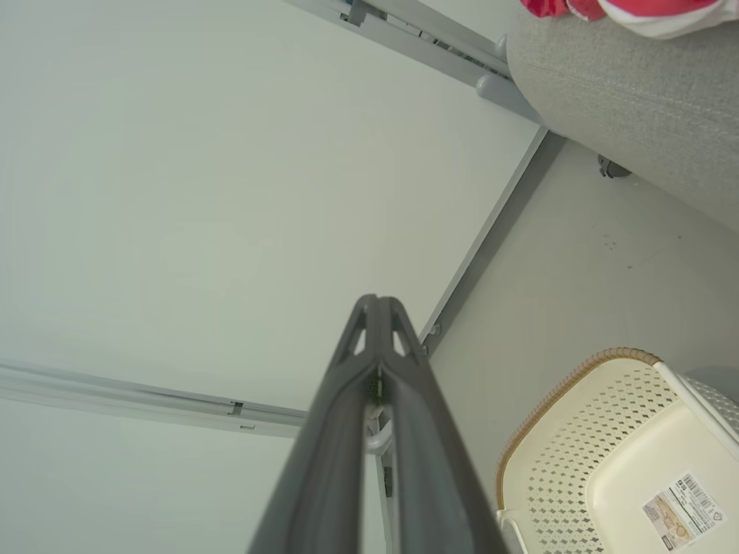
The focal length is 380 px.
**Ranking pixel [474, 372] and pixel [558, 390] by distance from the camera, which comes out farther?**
pixel [474, 372]

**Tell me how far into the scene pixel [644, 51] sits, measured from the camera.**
about 22.3 cm

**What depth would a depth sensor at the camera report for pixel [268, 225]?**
about 79.0 cm

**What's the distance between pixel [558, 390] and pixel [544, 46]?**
about 36.5 cm

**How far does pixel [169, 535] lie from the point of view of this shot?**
about 73.2 cm

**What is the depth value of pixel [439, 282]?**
about 91.4 cm

